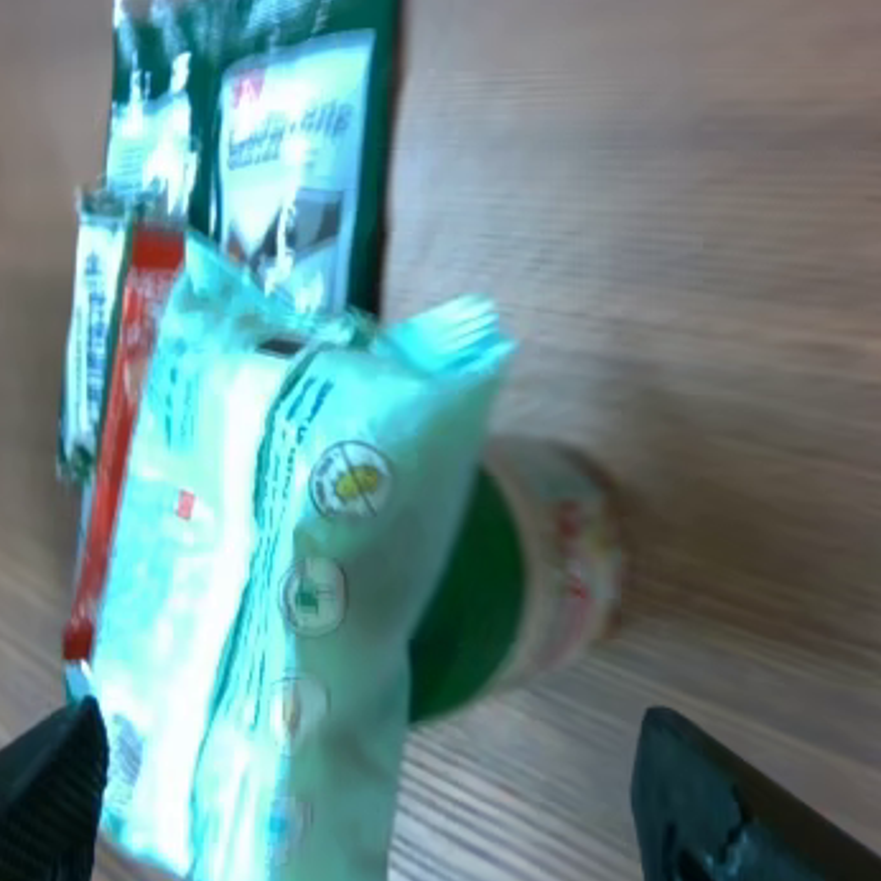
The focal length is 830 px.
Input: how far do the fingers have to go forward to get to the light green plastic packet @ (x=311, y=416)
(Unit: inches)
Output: 1.6 inches.
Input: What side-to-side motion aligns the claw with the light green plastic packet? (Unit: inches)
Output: 0.3 inches left.
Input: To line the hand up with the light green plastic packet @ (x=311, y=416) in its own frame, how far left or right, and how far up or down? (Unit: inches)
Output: 0.3 inches left and 0.9 inches up.
